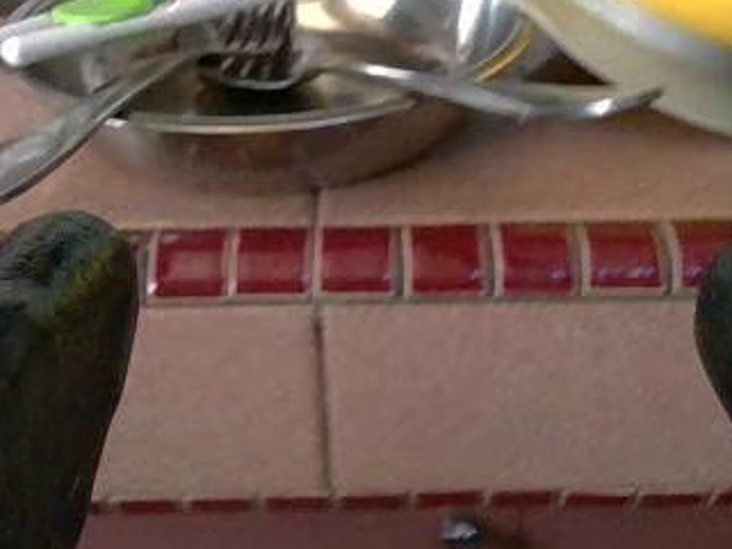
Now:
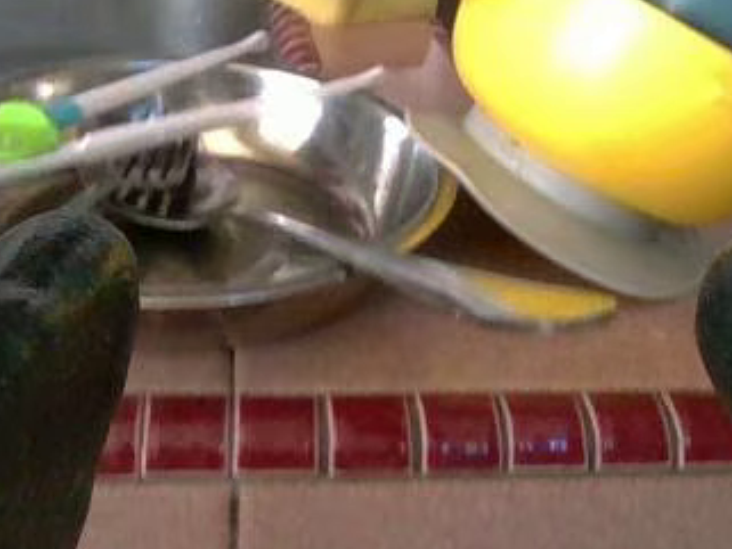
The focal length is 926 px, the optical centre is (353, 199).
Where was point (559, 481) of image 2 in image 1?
[636, 305]
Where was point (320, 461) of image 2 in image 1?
[396, 285]
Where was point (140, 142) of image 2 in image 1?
[226, 3]
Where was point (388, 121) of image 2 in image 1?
out of view
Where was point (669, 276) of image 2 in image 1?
out of view
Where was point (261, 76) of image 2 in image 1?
out of view
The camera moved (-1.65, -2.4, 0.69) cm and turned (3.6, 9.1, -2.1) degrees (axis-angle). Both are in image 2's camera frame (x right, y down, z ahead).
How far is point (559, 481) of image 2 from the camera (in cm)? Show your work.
Same point in image 1: (636, 305)
Lens distortion: small
Corrected for the turn = (636, 305) rotated by (-3.6, -9.1, 2.1) degrees = (478, 367)
Parallax in y = 367 − 481 = -114 px
Pixels from centre = 367 − 199 = 168 px
Depth = (focal length × move down − pixels from centre × move ahead) ÷ parallax = (926 × (-2.4) − 168 × 0.69) ÷ (-114) = (-2222.4 − 115.92) ÷ (-114) = -2338.32 ÷ (-114) = 20.5 cm
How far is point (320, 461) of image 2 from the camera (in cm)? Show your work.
Same point in image 1: (396, 285)
Lens distortion: small
Corrected for the turn = (396, 285) rotated by (-3.6, -9.1, 2.1) degrees = (244, 344)
Parallax in y = 344 − 461 = -117 px
Pixels from centre = 344 − 199 = 145 px
Depth = (focal length × move down − pixels from centre × move ahead) ÷ parallax = (926 × (-2.4) − 145 × 0.69) ÷ (-117) = (-2222.4 − 100.05) ÷ (-117) = -2322.45 ÷ (-117) = 19.8 cm
